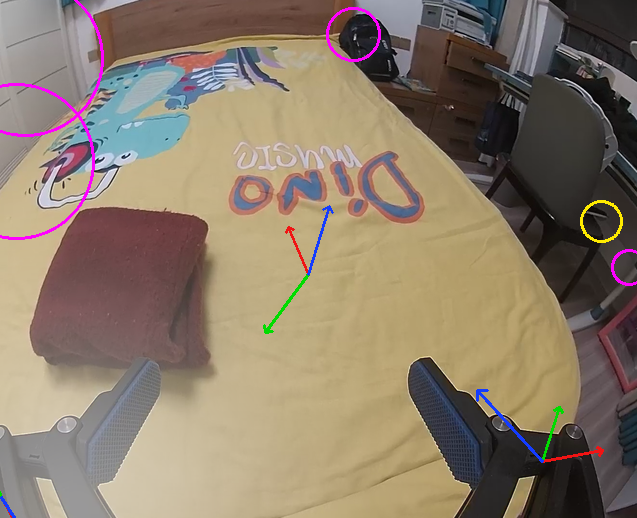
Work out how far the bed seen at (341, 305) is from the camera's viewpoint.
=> About 37.1 centimeters.
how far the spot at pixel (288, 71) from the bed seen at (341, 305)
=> Roughly 112.4 centimeters.
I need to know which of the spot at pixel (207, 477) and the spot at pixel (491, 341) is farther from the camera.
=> I'd go with the spot at pixel (491, 341).
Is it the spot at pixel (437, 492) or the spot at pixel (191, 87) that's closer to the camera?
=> The spot at pixel (437, 492) is nearer the lens.
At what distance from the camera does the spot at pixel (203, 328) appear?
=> Around 32.9 centimeters.
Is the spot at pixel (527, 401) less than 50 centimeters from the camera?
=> yep
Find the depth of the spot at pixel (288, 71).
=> It's about 108.3 centimeters away.
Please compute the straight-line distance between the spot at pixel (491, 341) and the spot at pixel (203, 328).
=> I get 38.2 centimeters.
